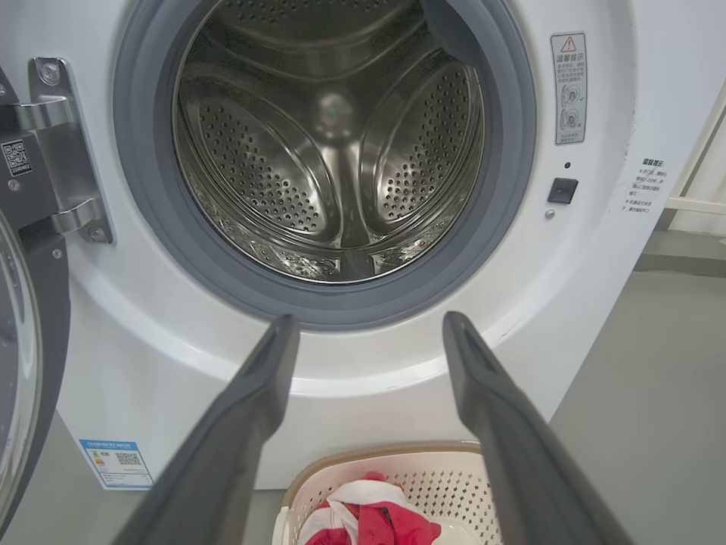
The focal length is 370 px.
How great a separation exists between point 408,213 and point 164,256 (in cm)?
21.9

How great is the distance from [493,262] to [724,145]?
3.970 ft

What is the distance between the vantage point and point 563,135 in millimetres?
276

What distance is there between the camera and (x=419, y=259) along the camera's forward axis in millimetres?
345

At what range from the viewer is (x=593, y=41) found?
0.243m

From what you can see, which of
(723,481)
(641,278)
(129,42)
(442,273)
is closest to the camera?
(129,42)

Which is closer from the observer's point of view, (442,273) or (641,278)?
(442,273)

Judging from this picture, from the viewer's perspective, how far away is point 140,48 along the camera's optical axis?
238 millimetres

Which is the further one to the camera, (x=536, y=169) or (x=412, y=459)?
(x=412, y=459)

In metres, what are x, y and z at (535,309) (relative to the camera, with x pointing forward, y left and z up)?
(0.339, -0.159, -0.034)

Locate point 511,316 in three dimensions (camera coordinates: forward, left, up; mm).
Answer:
(347, -139, -42)

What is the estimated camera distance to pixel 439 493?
453 mm

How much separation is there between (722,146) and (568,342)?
1153 mm

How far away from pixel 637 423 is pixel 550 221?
0.552 meters

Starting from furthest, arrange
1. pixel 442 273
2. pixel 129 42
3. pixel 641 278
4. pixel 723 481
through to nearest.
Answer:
pixel 641 278 > pixel 723 481 > pixel 442 273 > pixel 129 42

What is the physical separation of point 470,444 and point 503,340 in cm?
15.0

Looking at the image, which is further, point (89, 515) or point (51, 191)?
point (89, 515)

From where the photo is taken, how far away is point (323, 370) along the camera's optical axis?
38.2 centimetres

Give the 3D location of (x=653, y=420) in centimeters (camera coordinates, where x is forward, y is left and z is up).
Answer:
(64.2, -51.7, -26.4)

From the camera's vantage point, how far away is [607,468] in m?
0.560

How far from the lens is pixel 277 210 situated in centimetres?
36.9

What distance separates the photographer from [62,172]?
0.252 m

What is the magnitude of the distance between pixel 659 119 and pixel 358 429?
395 mm
